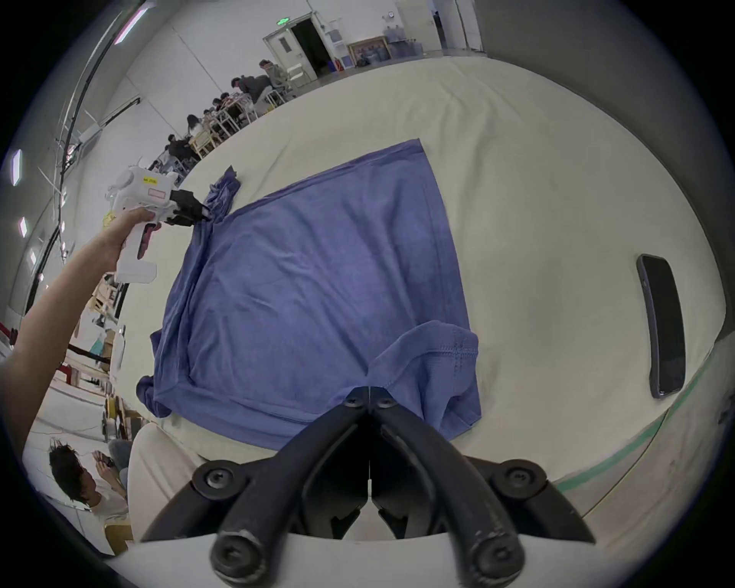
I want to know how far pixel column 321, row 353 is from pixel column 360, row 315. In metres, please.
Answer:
~0.050 metres
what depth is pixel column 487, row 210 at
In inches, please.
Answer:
~7.4 inches
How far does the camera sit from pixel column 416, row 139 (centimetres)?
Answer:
~26.7 centimetres
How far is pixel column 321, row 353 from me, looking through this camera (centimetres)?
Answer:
~19.2 centimetres
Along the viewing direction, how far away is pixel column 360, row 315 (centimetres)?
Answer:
~19.5 centimetres
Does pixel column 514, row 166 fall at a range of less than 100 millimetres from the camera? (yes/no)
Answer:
no
